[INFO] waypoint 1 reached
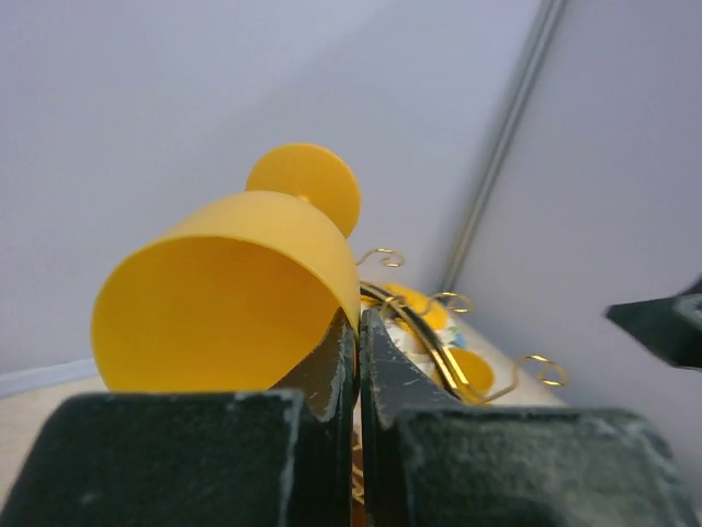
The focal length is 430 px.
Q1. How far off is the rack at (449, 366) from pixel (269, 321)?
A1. Somewhere around 24.9 cm.

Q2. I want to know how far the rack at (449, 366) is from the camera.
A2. 39.2 cm, roughly.

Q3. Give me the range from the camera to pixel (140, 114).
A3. Approximately 51.7 cm.

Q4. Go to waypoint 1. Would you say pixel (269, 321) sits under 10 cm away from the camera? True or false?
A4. false

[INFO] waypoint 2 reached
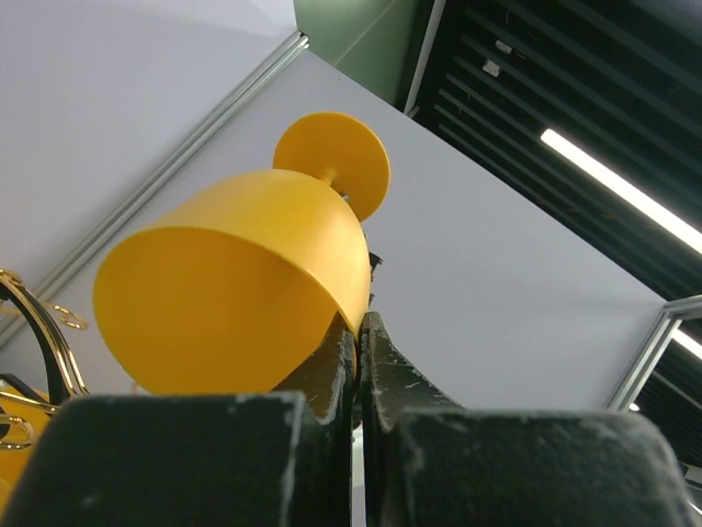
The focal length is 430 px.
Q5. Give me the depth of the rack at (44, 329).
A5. I'd say 30.8 cm.

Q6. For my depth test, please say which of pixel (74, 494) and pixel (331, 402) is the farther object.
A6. Pixel (331, 402) is deeper.

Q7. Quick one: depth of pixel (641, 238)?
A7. About 303.3 cm from the camera.

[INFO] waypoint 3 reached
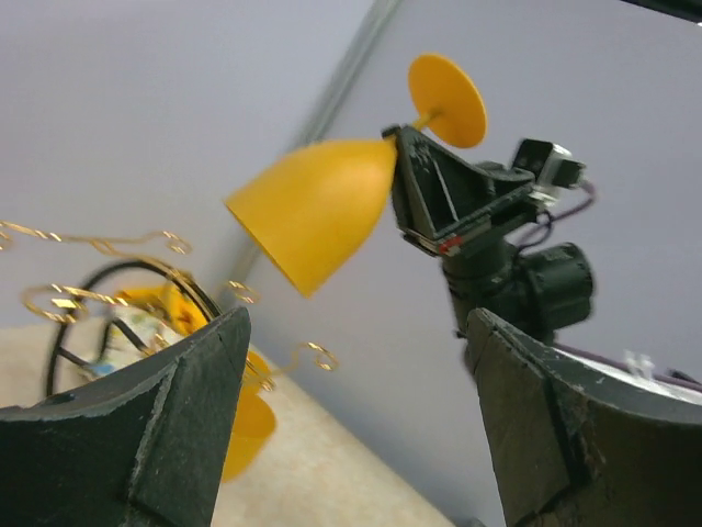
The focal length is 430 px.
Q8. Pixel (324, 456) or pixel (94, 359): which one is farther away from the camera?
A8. Pixel (324, 456), it's more distant.

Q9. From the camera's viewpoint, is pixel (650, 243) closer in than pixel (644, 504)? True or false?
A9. false

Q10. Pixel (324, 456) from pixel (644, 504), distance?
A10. Approximately 76.6 cm.

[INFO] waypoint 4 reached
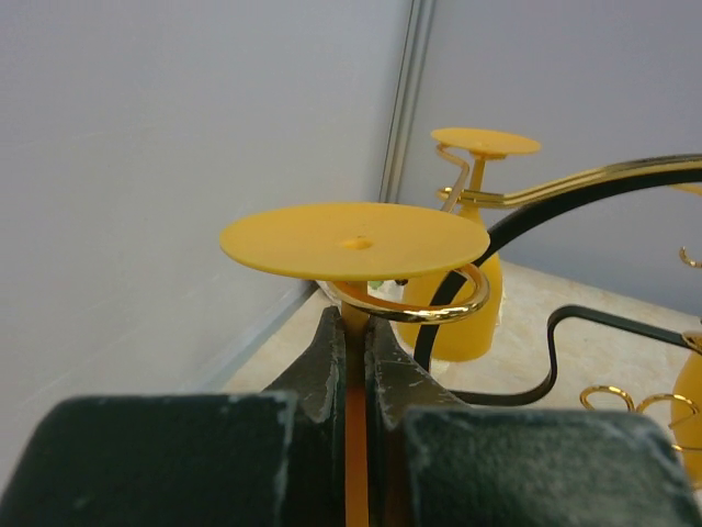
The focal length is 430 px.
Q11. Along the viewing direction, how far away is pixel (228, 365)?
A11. Roughly 42.7 cm.

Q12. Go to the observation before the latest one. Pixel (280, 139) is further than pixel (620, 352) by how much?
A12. It's 18.9 cm deeper.

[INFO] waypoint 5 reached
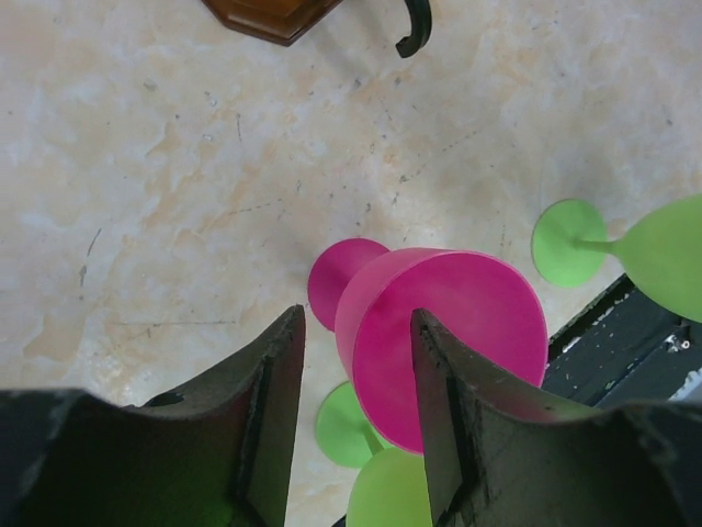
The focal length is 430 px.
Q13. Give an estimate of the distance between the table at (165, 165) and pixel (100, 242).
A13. Approximately 6.6 cm.

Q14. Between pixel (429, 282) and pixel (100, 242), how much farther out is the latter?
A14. 9.3 cm farther.

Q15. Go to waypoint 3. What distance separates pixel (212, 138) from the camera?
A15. 77.4 cm.

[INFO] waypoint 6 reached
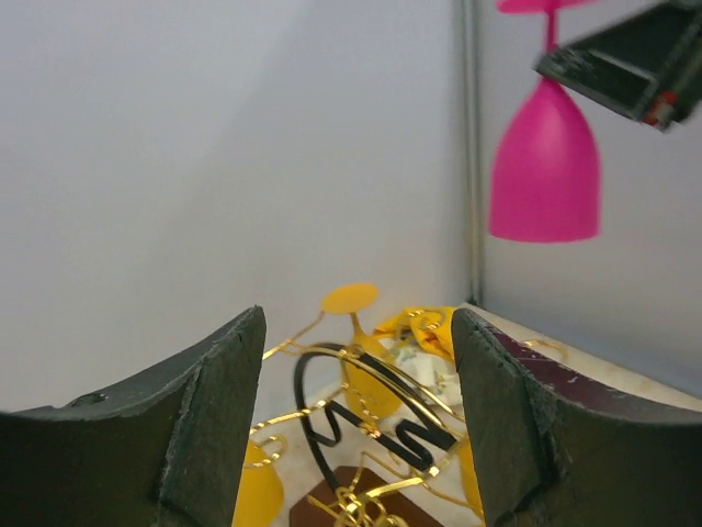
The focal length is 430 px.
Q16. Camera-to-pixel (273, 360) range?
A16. Looks like 73.9 cm.

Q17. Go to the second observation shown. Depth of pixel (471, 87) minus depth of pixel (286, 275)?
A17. 252.5 cm farther.

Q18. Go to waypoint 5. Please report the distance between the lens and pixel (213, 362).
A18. Looks like 30.6 cm.

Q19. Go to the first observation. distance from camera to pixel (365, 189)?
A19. 79.5 cm from the camera.

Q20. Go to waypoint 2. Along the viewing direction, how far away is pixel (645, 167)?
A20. Roughly 248.4 cm.

